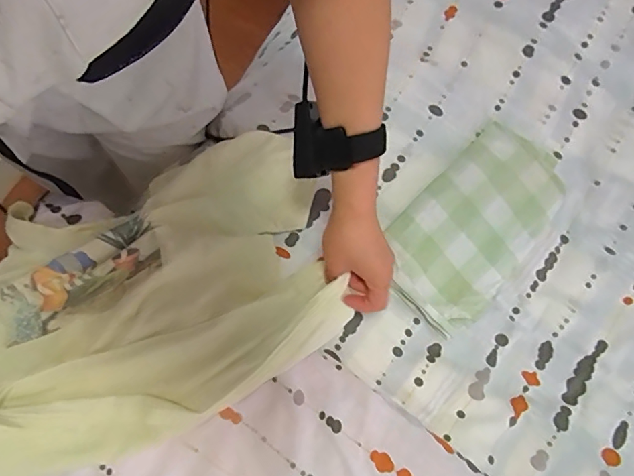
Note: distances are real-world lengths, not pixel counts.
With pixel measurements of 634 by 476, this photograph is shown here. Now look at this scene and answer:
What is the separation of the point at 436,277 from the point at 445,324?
0.054 m

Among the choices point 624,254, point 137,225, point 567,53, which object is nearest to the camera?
point 137,225

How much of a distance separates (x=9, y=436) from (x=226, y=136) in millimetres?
420

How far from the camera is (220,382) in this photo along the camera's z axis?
1.464ft

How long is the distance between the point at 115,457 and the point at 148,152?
1.208 ft

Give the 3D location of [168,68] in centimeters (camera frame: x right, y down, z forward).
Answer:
(-16.6, -18.5, 52.2)

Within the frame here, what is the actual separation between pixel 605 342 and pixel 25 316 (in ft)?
2.174

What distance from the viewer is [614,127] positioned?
0.647m

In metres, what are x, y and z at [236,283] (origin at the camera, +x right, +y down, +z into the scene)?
(-0.087, 0.050, 0.493)

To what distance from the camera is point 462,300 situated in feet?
1.776

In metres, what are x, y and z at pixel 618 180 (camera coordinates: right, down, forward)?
(0.377, -0.070, 0.627)

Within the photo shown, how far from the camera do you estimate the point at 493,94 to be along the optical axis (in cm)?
65.0

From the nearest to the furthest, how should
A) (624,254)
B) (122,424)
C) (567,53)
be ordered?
(122,424) < (624,254) < (567,53)

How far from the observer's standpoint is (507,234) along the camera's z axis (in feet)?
1.886

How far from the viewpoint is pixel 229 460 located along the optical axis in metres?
0.449

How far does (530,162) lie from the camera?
610mm

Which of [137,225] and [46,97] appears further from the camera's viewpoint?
[137,225]

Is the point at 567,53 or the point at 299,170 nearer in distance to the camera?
the point at 299,170

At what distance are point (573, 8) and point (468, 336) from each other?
0.474 metres

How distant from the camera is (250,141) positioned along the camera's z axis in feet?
1.984

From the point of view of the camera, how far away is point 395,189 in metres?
0.602

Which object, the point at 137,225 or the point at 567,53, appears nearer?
the point at 137,225

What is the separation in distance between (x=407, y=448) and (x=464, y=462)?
0.204 feet
